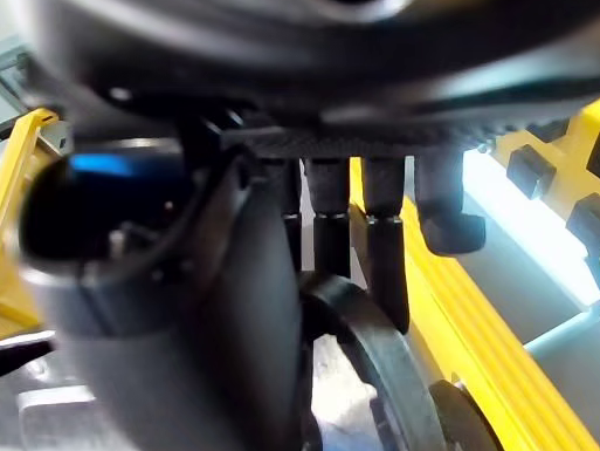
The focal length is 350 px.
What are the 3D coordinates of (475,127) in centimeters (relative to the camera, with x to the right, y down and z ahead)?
(3.0, -1.7, 5.8)

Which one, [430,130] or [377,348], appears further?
[377,348]

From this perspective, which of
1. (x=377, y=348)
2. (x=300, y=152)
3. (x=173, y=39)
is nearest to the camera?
(x=173, y=39)

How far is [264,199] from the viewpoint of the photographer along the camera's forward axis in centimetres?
6.5

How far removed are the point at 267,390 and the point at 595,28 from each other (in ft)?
0.254

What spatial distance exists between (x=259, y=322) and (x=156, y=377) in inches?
0.67

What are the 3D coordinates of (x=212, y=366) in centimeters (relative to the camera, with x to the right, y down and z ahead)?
(-1.3, 2.2, 5.6)

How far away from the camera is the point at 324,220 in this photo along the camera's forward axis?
144mm

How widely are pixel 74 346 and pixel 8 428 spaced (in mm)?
107

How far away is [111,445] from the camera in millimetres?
104

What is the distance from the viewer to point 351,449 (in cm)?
9.5

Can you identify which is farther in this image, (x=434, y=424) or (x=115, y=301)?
(x=434, y=424)

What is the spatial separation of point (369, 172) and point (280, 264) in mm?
71

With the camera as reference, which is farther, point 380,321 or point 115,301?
point 380,321

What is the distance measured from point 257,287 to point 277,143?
0.084 feet

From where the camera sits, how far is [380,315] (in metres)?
0.107

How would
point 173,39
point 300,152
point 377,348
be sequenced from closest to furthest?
point 173,39, point 300,152, point 377,348

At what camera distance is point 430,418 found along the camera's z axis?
0.100 metres

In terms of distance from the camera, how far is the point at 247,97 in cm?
5.0

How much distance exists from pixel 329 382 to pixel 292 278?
0.037m

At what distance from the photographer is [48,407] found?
4.41 inches

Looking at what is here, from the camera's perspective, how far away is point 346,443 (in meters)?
0.095

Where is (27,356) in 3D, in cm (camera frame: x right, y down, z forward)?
(-9.8, 4.7, 13.6)
